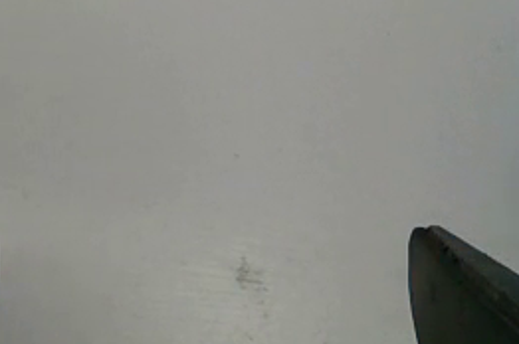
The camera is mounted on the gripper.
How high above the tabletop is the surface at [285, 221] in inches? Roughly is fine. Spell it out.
Zero inches.
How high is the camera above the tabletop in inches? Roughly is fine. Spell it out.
Twelve inches.
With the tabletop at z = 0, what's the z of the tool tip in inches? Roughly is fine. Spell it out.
Seven inches.
